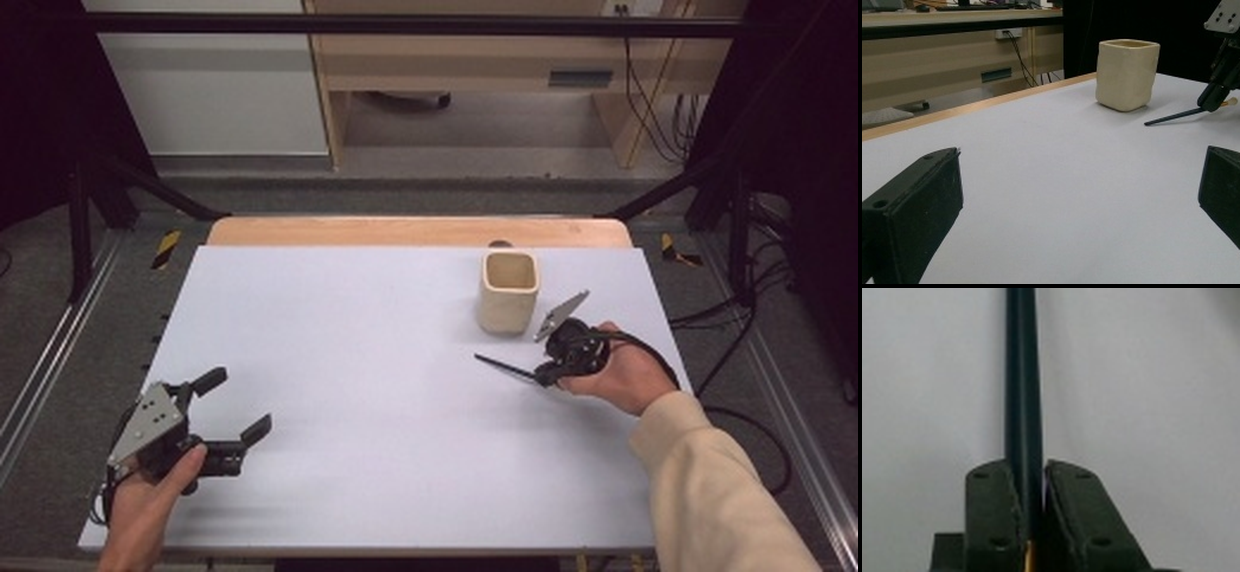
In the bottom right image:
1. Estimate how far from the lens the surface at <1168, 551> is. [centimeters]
12.3 cm, roughly.
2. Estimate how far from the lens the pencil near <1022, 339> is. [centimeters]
11.1 cm, roughly.
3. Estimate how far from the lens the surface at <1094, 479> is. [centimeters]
9.3 cm, roughly.
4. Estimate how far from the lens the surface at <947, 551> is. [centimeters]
7.9 cm, roughly.
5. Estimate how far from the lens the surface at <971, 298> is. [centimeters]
13.1 cm, roughly.
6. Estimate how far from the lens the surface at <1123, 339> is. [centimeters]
13.3 cm, roughly.
